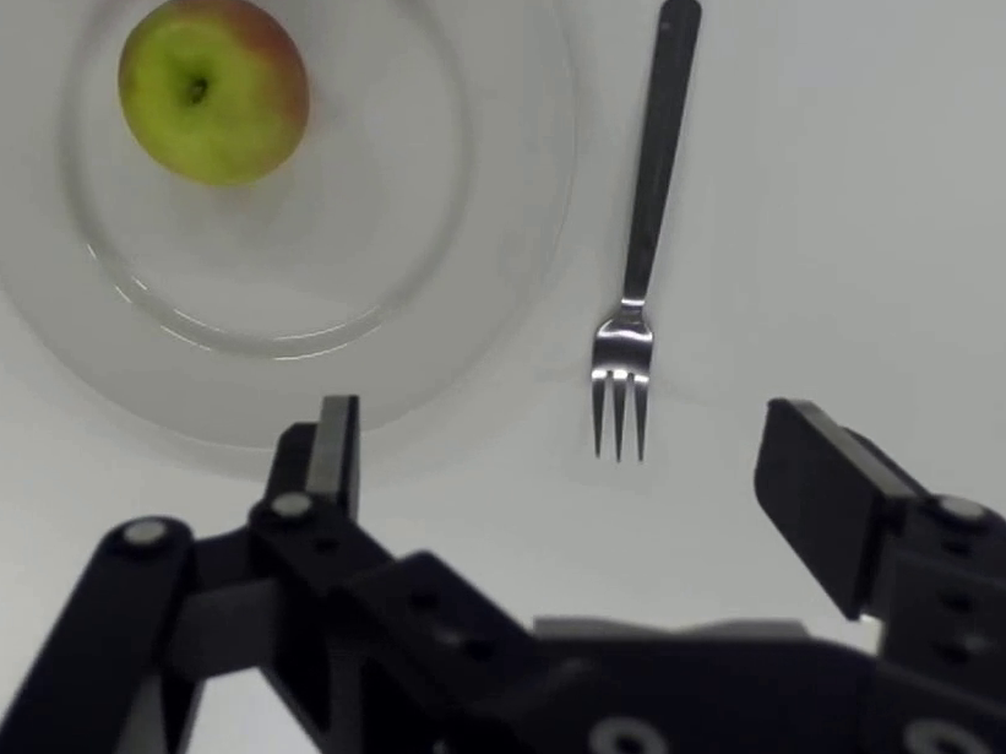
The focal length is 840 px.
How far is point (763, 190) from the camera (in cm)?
34.6
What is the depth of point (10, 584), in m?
0.424
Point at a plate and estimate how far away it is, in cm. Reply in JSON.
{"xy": [355, 196], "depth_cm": 35.6}
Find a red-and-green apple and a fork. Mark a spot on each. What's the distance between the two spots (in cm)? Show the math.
Red-and-green apple: pixel (216, 86), depth ≈ 28.9 cm
Fork: pixel (648, 205), depth ≈ 34.7 cm
Difference in the image plane ≈ 17.0 cm
Depth difference = 34.7 - 28.9 = 5.8 cm
Distance = √(difference in the image plane² + depth difference²) = √(17.0² + 5.8²) = 18.0 cm
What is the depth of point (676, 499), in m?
0.378
